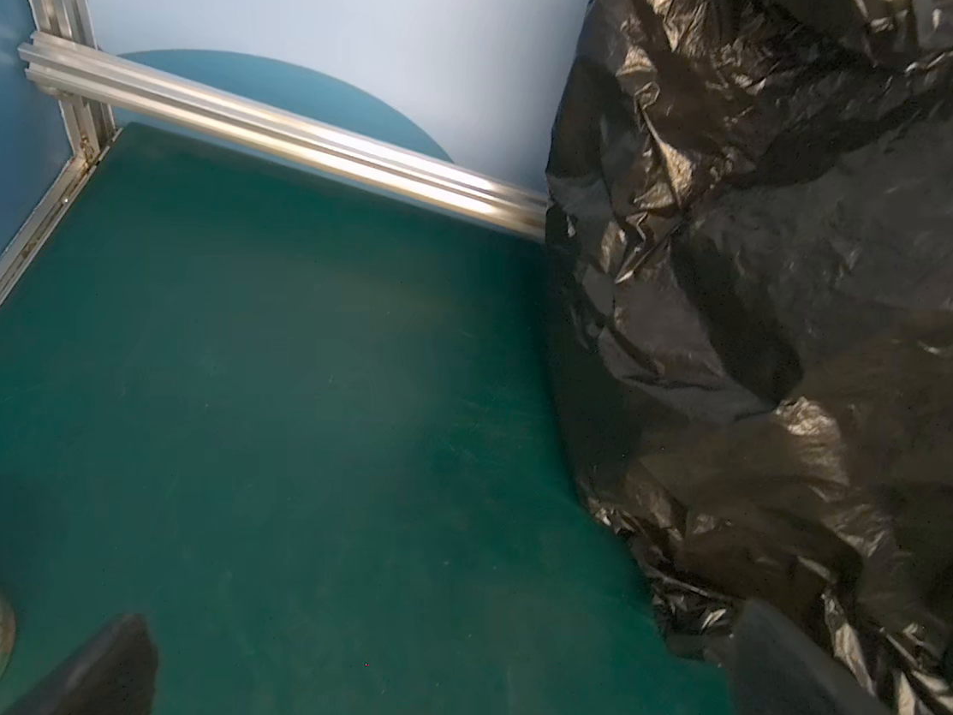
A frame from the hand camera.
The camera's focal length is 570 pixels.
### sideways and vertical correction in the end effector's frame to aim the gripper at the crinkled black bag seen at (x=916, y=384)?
In the gripper's own frame, pointing the fingers straight at the crinkled black bag seen at (x=916, y=384) calls for a shift of 0.207 m to the right and 0.055 m down.

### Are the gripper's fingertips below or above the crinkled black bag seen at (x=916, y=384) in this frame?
In the frame, the gripper's fingertips are below the crinkled black bag seen at (x=916, y=384).

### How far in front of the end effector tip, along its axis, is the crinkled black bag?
0.140 m in the pointing direction.

